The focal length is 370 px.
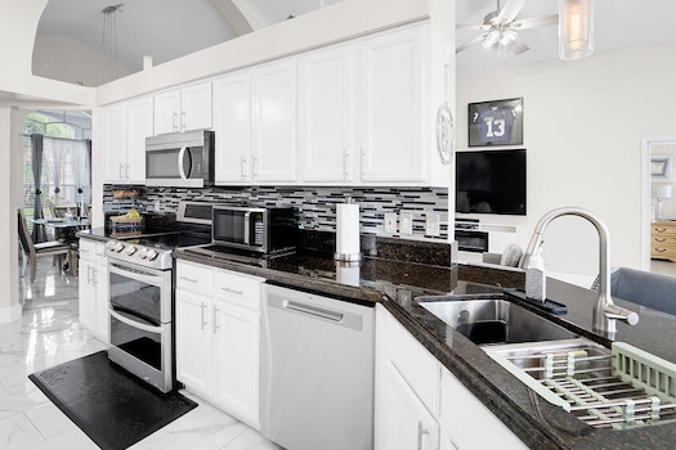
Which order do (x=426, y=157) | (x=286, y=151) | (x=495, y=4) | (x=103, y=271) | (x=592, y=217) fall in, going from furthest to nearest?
(x=495, y=4) > (x=103, y=271) > (x=286, y=151) > (x=426, y=157) > (x=592, y=217)

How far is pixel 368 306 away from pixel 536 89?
480 cm

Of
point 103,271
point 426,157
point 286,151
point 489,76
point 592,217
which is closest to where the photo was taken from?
point 592,217

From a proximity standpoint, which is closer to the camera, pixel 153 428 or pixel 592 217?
pixel 592 217

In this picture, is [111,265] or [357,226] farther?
[111,265]

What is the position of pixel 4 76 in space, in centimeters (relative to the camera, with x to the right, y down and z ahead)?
(-294, -131, 307)

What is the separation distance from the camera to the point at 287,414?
1.94 metres

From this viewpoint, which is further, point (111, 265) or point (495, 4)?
point (495, 4)

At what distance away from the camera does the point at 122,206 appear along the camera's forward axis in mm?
4061

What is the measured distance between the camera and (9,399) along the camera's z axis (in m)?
2.42

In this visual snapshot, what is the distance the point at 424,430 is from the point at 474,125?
508 centimetres

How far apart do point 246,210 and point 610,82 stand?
190 inches

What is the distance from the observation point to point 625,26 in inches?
164

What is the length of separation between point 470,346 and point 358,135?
1420 mm

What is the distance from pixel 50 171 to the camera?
8.02 meters

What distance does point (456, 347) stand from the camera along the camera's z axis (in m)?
1.07

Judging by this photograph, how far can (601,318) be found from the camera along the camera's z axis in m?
1.25

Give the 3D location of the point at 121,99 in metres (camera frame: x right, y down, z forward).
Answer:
(-2.16, -1.25, 3.54)

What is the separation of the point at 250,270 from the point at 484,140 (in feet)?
14.8

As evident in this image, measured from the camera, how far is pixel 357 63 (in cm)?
214

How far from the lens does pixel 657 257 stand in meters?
4.92

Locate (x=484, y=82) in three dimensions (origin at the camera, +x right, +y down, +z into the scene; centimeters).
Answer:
(213, -209, 543)

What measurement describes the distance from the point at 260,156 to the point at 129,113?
1.84 meters
